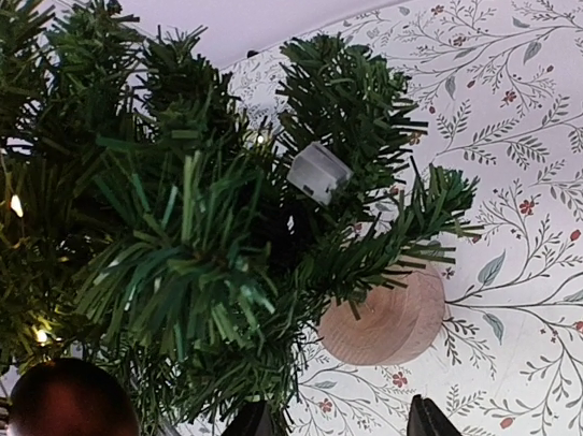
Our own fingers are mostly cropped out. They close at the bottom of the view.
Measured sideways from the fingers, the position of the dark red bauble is 7.8 cm left.
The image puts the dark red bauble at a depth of 7.7 cm.
